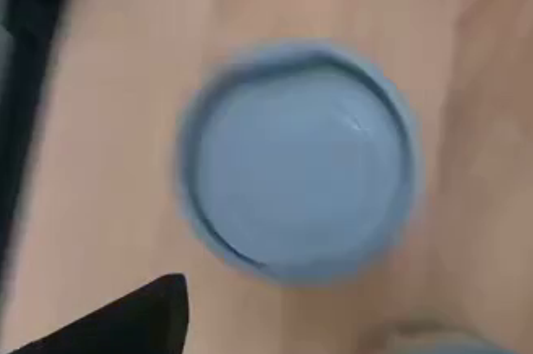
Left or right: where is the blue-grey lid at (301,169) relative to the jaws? left
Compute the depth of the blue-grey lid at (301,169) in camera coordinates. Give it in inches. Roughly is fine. about 5 inches
